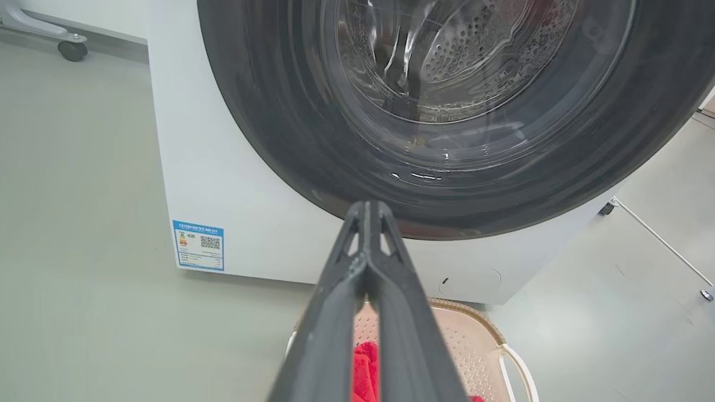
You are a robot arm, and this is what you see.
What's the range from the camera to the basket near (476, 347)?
~49.9cm
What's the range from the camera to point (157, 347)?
~49.0cm
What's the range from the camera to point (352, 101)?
~39.4cm
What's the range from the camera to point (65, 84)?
~83.4cm
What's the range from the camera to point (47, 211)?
~58.4cm
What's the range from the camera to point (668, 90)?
~33.2cm
